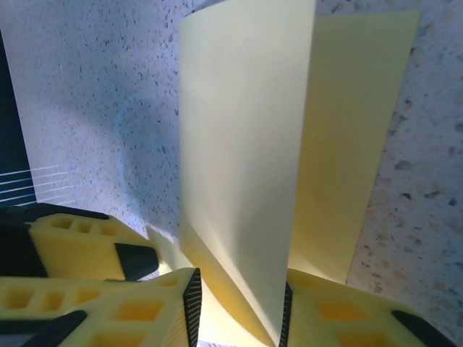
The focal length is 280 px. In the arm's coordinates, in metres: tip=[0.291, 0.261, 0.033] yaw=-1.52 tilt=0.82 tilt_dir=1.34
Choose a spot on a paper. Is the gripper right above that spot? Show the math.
Paper: at (360, 50)
Spot straight below the gripper: (285, 252)
Offset right in the image: about 0.024 m
Offset up in the image: about 0.070 m
Image right, in the arm's axes = (cos(yaw), sin(yaw)) = (cos(-1.52), sin(-1.52)) = (0.051, -0.999)
Image up, in the arm's axes = (-sin(yaw), cos(yaw)) = (0.999, 0.051)
Move = offset right * image right + offset up * image up = 0.024 * (0.051, -0.999) + 0.070 * (0.999, 0.051) = (0.071, -0.020) m
New position = tip + move = (0.291, 0.261) + (0.071, -0.020) = (0.362, 0.241) m
Distance to move = sqrt(0.071^2 + (-0.020)^2) = 0.074 m
Lined up (within 0.02 m)? 0.074 >= 0.02, so no
